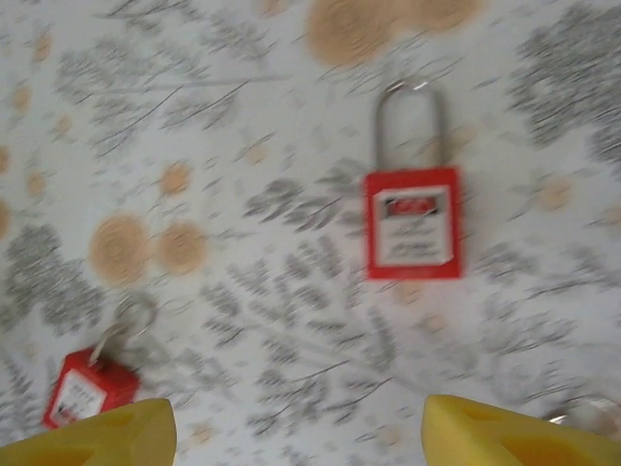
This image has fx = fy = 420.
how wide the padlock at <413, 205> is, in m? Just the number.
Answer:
0.04
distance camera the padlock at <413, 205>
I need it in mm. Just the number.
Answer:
169
